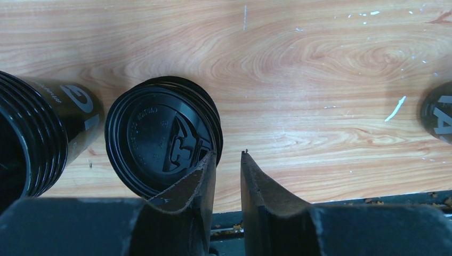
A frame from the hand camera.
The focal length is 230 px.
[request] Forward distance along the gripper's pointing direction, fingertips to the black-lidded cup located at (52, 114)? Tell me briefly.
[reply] That'd be 14 mm.
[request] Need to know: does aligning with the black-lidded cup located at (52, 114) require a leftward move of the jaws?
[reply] yes
